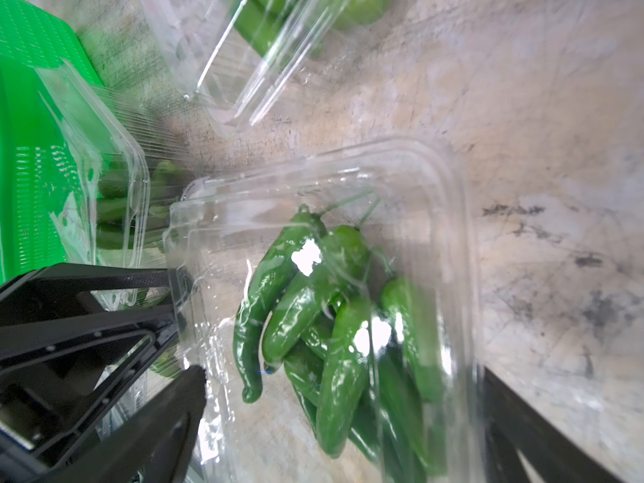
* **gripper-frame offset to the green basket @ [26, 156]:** left 30.0 cm, then up 3.1 cm, then forward 19.7 cm
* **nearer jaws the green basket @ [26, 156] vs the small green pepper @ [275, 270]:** the small green pepper
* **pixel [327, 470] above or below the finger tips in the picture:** below
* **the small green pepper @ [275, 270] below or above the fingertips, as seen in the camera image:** above
